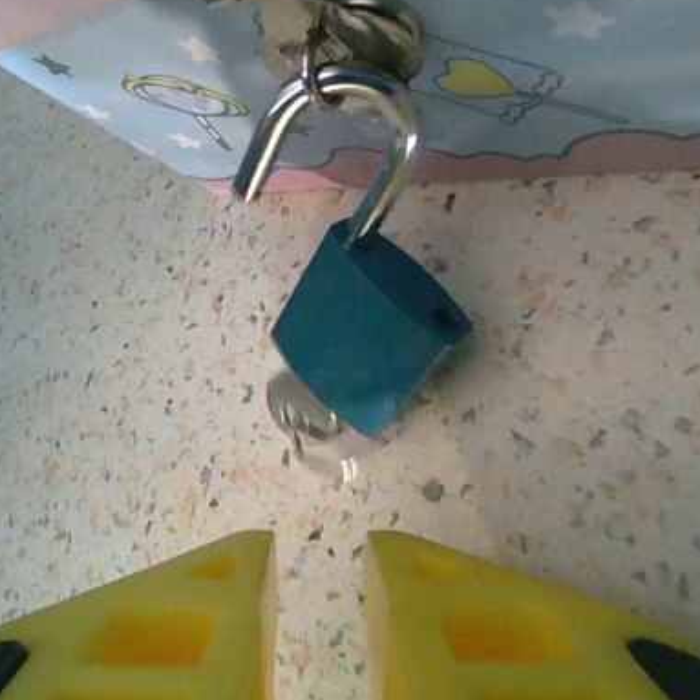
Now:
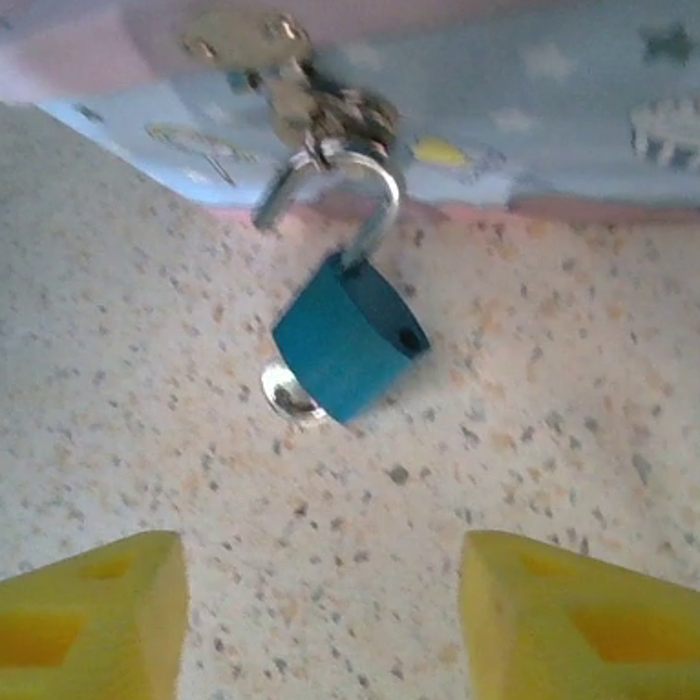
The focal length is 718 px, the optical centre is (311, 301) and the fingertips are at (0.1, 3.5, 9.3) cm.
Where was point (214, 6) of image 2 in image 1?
out of view
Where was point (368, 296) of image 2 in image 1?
[386, 271]
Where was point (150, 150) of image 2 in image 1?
[130, 111]
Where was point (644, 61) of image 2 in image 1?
out of view
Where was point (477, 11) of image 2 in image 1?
out of view
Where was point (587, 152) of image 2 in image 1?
[676, 59]
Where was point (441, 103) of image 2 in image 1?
[479, 0]
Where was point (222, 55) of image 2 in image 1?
out of view
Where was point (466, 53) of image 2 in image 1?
out of view
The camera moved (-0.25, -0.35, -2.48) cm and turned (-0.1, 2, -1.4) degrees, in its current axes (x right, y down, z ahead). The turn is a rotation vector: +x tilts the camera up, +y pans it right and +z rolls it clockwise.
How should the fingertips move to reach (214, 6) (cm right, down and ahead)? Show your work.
In image 1: out of view, so can't triangulate
Estimated depth ≈ 9.1 cm
Right of the camera = (x − centre x) × depth ÷ focal length = (214 − 311) × 9.1 ÷ 718 = -1.2 cm
Down from the camera = (y − centre y) × depth ÷ focal length = (6 − 301) × 9.1 ÷ 718 = -3.7 cm
From the fingertips = (right, down, depth) − fingertips = (-1.2, -3.7, 9.1) − (0.1, 3.5, 9.3) = (-1.3, -7.2, -0.2) cm
Is that point where the fingertips would close? no
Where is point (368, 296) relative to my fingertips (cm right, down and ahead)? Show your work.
In image 1: (386, 271)
Lens distortion: small
Corrected for the turn = (386, 271) rotated by (0.1, -2, 1.4) degrees = (361, 271)
Parallax in y = 271 − 296 = -25 px
Pixels from centre = 271 − 301 = -30 px
Depth = (focal length × move down − pixels from centre × move ahead) ÷ parallax = (718 × (-0.35) − (-30) × (-2.48)) ÷ (-25) = (-251.3 − 74.4) ÷ (-25) = -325.7 ÷ (-25) = 13.0 cm
Right of the camera = (x − centre x) × depth ÷ focal length = (368 − 311) × 13.0 ÷ 718 = 1.0 cm
Down from the camera = (y − centre y) × depth ÷ focal length = (296 − 301) × 13.0 ÷ 718 = -0.1 cm
From the fingertips = (right, down, depth) − fingertips = (1.0, -0.1, 13.0) − (0.1, 3.5, 9.3) = (0.9, -3.6, 3.7) cm
Is that point where the fingertips would close? no
